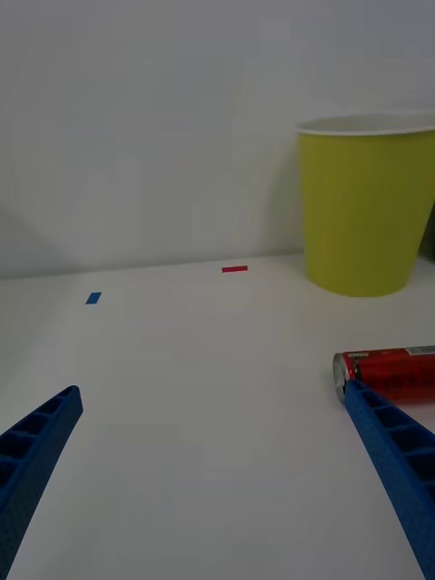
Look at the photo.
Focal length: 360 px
Q1. Need the farther of the point at 210,393 and the point at 334,535 from the camera.
A1. The point at 210,393.

Q2. So how far away from us is the point at 335,69 in this picture, in cm?
A2. ~52.2 cm.

Q3. Which has the larger depth value, the point at 360,564 or the point at 222,80?
A3. The point at 222,80.

